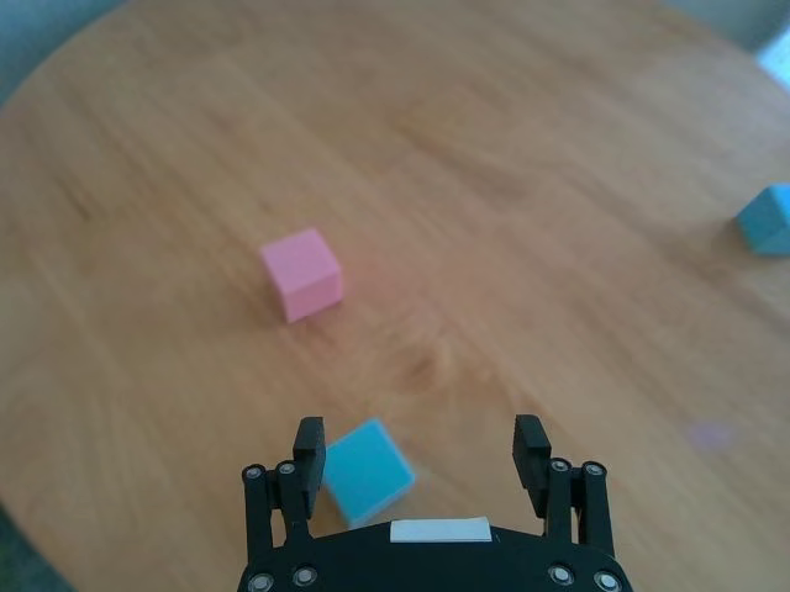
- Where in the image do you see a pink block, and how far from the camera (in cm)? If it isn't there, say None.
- <303, 273>, 23.4 cm
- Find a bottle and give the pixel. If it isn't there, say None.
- None
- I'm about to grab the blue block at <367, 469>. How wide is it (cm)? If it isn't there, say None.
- 3.2 cm
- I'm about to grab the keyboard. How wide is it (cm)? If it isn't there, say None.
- None
